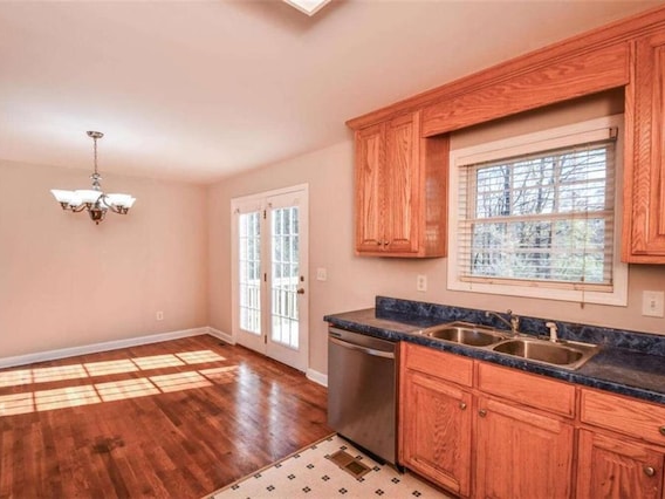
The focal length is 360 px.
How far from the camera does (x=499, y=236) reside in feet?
7.76

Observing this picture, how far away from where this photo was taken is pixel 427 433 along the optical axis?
207 cm

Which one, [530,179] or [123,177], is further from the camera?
[123,177]

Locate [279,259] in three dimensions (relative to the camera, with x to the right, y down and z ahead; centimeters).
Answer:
(-64, 12, 436)

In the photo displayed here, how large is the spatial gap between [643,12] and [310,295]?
3209 mm

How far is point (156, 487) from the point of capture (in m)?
2.17

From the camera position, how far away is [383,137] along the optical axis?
269 centimetres

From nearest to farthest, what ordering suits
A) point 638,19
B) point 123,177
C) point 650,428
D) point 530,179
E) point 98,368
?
point 650,428 → point 638,19 → point 530,179 → point 98,368 → point 123,177

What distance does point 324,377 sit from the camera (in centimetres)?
367

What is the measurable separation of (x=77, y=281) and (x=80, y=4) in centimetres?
413

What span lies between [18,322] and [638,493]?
227 inches

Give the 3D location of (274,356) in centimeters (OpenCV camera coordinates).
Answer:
(-71, 133, 444)

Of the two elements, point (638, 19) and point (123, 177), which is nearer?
point (638, 19)

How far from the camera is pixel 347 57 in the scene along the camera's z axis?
1924 millimetres

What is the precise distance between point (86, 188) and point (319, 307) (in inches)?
139

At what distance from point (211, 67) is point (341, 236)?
6.14ft

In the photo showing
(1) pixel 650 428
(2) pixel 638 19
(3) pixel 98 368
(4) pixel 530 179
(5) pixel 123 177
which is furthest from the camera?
(5) pixel 123 177

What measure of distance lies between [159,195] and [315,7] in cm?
461

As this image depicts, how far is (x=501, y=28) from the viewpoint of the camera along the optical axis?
166cm

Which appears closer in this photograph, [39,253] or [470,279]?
[470,279]

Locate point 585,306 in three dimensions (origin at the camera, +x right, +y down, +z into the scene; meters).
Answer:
(1.41, 0.32, 1.94)

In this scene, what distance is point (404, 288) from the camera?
2887 millimetres

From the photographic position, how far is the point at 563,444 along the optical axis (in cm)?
153
